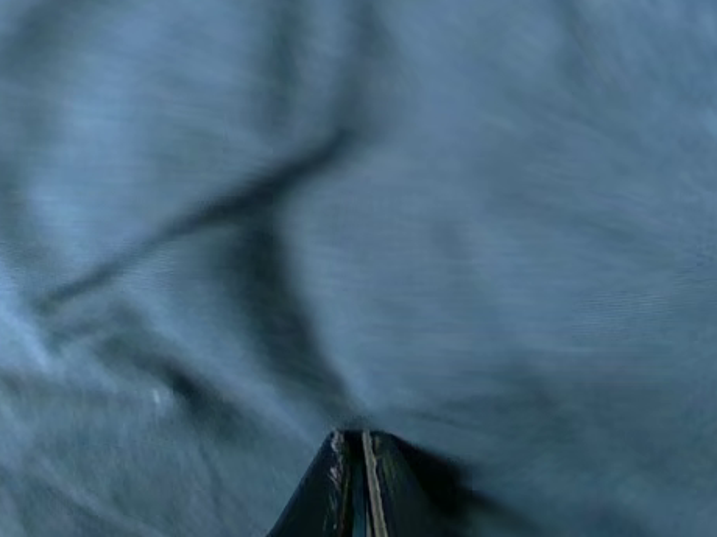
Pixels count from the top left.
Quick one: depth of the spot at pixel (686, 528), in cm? Around 8.1 cm
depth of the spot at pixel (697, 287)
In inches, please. Around 3.1 in
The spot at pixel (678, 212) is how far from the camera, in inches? Around 3.2 in
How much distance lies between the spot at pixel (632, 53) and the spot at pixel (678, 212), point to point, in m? Around 0.027 m
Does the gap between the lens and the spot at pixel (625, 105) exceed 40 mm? Yep
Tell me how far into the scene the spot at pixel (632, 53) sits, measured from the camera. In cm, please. Around 8.2 cm
